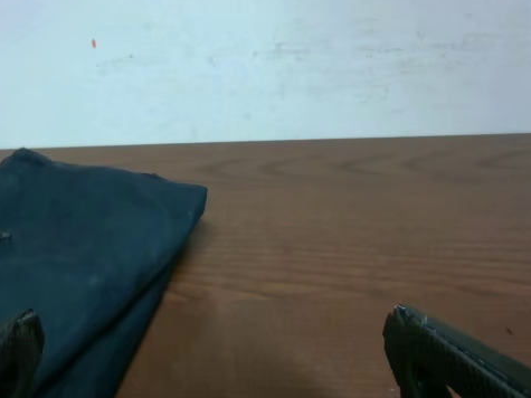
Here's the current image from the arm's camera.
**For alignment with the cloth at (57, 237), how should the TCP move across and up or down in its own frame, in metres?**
Left 0.130 metres / down 0.090 metres.

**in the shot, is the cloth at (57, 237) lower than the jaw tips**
No.

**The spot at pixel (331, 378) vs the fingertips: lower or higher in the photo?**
Lower.

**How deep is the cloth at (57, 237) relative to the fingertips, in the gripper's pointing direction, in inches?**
7.2 inches.

